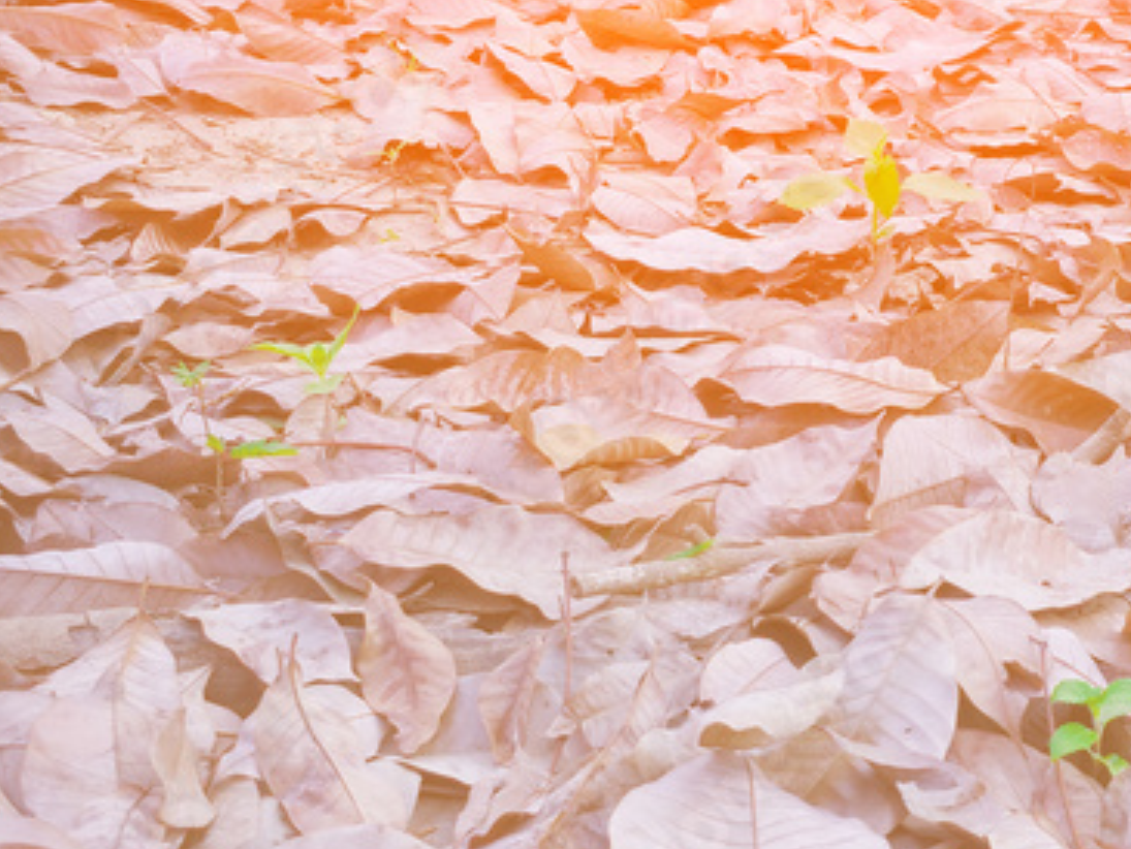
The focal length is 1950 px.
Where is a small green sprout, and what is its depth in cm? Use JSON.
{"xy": [872, 178], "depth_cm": 152.0}
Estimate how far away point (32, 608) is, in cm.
110.2
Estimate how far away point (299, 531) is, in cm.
119.7
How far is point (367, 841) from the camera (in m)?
0.999
